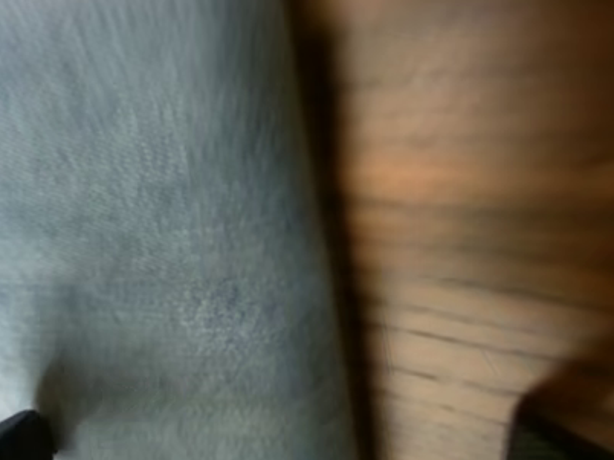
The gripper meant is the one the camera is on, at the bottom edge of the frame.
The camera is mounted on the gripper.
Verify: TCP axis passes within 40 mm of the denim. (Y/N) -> N
